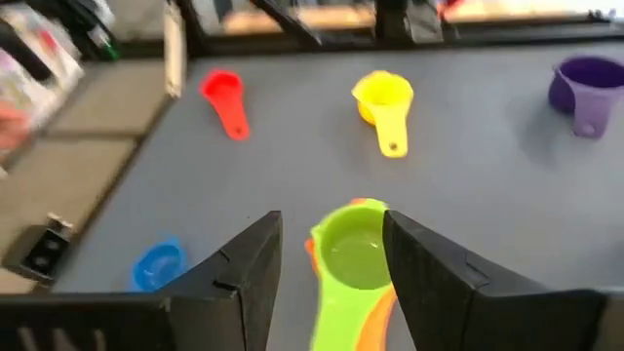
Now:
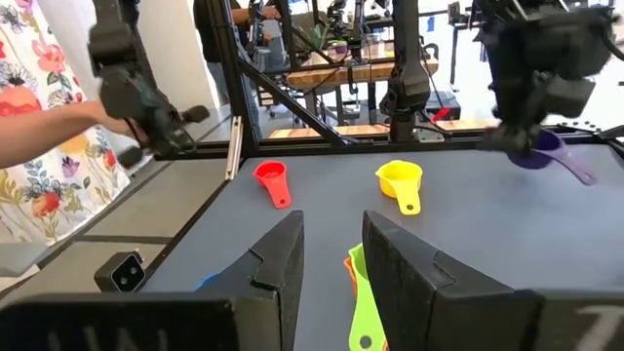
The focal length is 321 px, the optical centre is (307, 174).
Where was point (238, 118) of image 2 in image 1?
[174, 6]
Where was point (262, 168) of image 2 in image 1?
[212, 83]
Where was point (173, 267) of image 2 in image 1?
[107, 229]
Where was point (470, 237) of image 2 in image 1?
[464, 188]
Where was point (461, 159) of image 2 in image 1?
[460, 66]
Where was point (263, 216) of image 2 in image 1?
[215, 152]
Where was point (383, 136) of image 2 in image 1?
[366, 29]
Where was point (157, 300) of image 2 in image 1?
on the gripper
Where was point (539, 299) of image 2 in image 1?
on the gripper
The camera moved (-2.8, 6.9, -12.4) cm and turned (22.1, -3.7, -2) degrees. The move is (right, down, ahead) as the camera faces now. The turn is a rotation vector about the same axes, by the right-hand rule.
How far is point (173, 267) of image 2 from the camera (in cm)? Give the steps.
Match in image 1: (107, 229)
Lens distortion: small
With the camera's turn undone = (107, 229) rotated by (-22.1, 3.7, 2) degrees = (103, 359)
Parallax in y = 359 - 267 = 92 px
Pixels from centre = 359 - 174 = 185 px
Depth = (focal length × move down - pixels from centre × move ahead) / parallax = (321 × 6.9 - 185 × (-12.4)) / 92 = (2214.9 - (-2294)) / 92 = 4508.9 / 92 = 49.0 cm
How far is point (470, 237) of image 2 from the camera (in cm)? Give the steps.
Match in image 1: (464, 188)
Lens distortion: small
With the camera's turn undone = (464, 188) rotated by (-22.1, 3.7, 2) degrees = (506, 331)
Parallax in y = 331 - 237 = 94 px
Pixels from centre = 331 - 174 = 157 px
Depth = (focal length × move down - pixels from centre × move ahead) / parallax = (321 × 6.9 - 157 × (-12.4)) / 94 = (2214.9 - (-1946.8)) / 94 = 4161.7 / 94 = 44.3 cm
